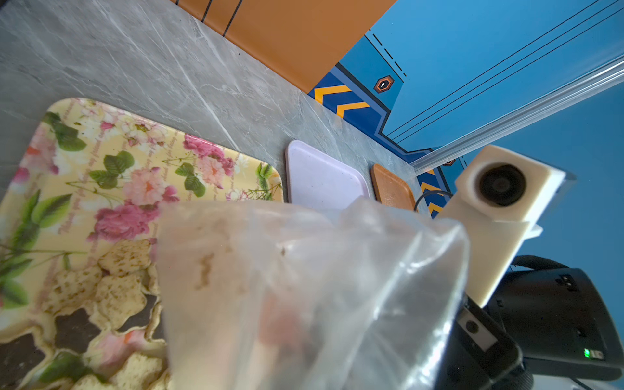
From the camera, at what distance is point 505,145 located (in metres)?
0.697

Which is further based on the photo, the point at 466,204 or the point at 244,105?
the point at 244,105

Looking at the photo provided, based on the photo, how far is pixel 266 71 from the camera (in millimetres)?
396

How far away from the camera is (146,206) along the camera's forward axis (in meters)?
0.189

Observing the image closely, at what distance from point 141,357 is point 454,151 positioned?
93.5 cm

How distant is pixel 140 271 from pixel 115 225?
43 mm

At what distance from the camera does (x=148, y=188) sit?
195 millimetres

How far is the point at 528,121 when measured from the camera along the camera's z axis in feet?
2.129

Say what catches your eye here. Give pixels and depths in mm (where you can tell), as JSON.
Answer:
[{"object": "bag", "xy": [304, 286]}, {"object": "floral tray", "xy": [135, 159], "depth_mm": 197}]

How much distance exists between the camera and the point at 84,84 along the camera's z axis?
19.4 cm

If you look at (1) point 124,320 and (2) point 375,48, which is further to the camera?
(2) point 375,48

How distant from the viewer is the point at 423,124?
0.669 meters

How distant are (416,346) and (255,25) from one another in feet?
1.464

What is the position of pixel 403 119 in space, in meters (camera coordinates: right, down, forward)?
(0.286, -0.197, 0.636)

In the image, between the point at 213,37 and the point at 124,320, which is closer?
the point at 124,320

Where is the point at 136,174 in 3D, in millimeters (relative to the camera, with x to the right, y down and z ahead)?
(-149, -15, 193)

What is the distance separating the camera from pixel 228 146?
27.8 cm

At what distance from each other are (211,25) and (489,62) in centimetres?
59.5
